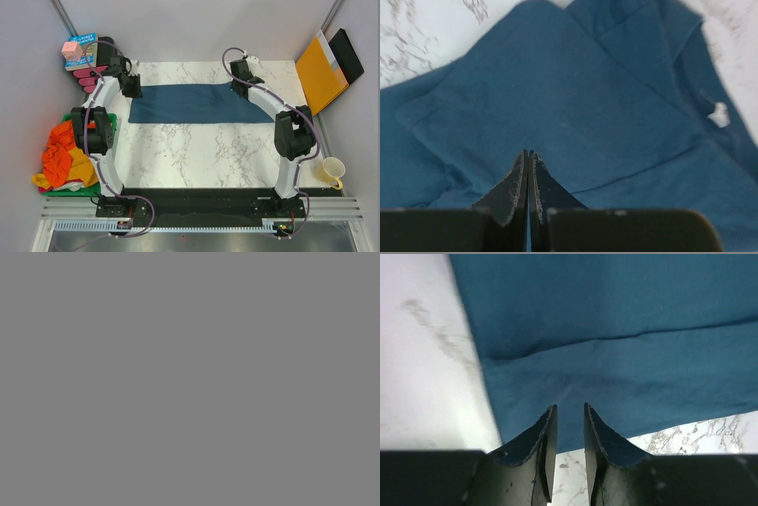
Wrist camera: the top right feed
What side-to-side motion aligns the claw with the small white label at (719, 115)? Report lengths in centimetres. right: 16.3
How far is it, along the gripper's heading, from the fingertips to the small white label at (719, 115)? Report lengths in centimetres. 7.2
